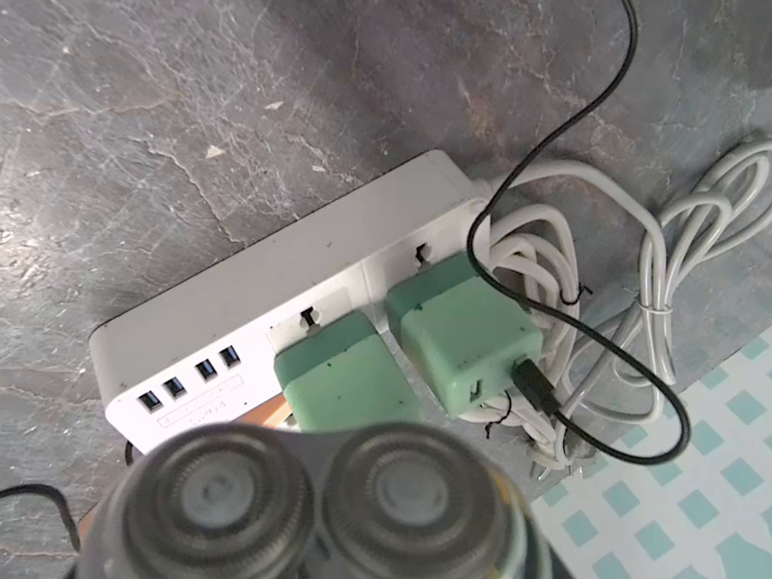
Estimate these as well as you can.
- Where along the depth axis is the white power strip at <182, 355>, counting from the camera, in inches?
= 7.8
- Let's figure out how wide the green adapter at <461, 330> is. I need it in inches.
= 1.6
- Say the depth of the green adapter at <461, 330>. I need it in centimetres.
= 20.6
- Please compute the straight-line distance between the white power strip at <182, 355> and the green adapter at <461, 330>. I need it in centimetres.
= 9.9
